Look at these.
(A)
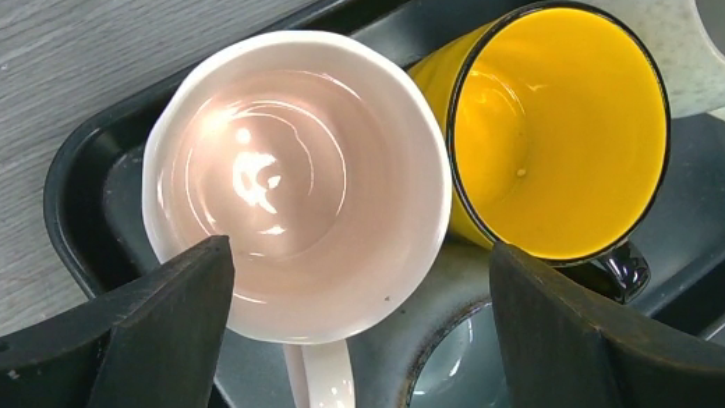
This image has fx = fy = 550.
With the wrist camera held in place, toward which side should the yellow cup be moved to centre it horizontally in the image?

Left

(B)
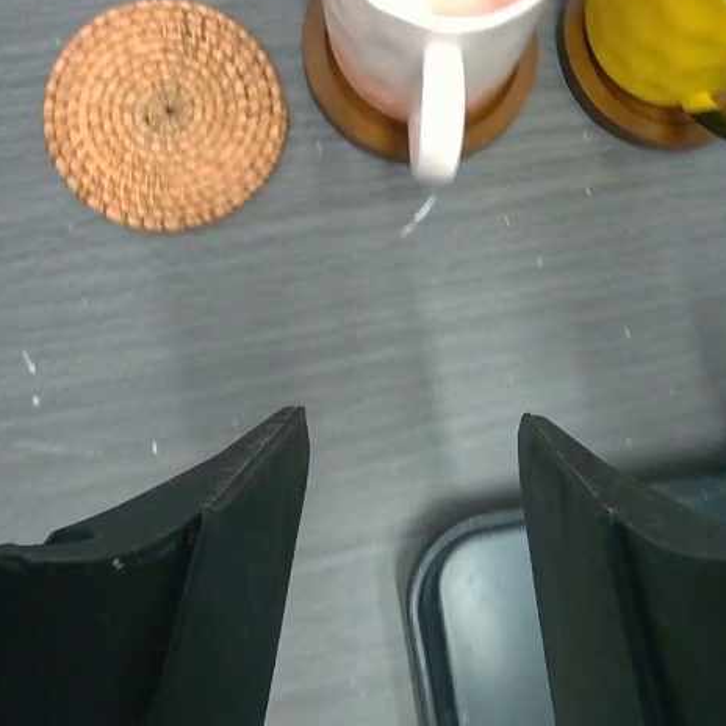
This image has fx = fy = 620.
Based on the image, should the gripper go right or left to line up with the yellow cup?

Right

